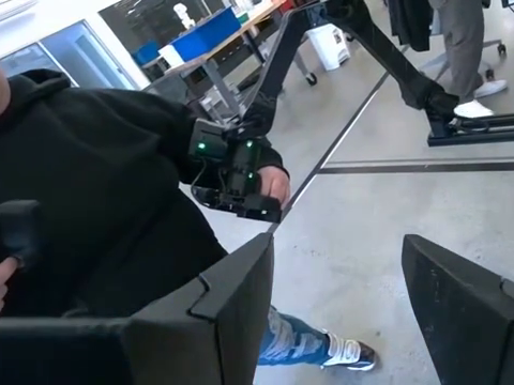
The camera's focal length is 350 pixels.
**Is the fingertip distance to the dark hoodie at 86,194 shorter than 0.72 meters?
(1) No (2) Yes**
2

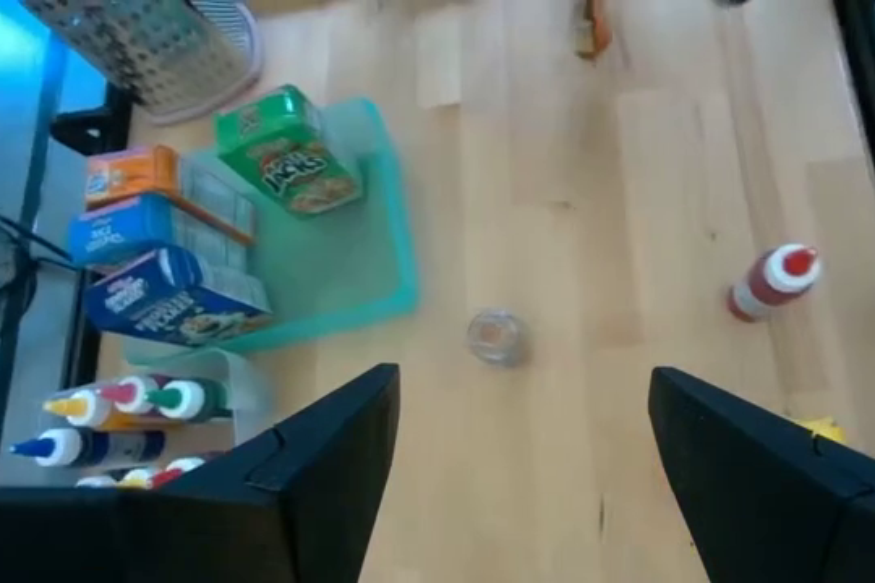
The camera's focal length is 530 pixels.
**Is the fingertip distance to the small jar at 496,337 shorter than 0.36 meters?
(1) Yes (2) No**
1

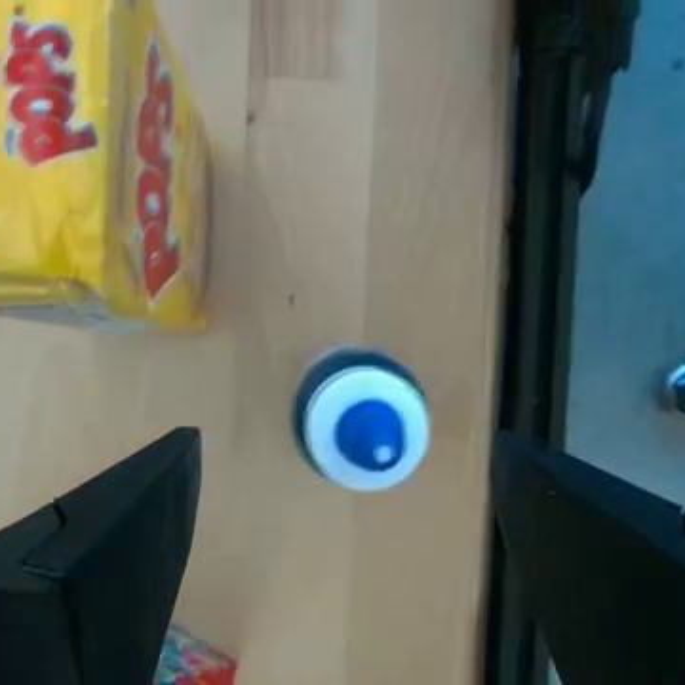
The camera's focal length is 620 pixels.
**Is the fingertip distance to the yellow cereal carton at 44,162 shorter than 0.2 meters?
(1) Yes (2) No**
1

